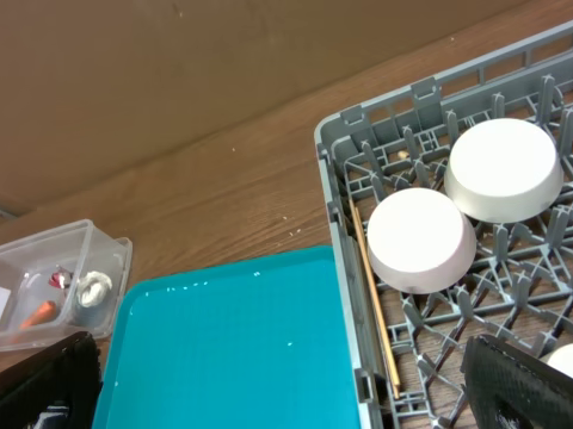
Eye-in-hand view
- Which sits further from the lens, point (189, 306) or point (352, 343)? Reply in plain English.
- Of the two, point (352, 343) and point (189, 306), the farther is point (189, 306).
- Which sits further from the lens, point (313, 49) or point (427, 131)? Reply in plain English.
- Of the two, point (427, 131) and point (313, 49), the farther is point (313, 49).
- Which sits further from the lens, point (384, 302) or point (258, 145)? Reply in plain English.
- Of the two, point (258, 145) and point (384, 302), the farther is point (258, 145).
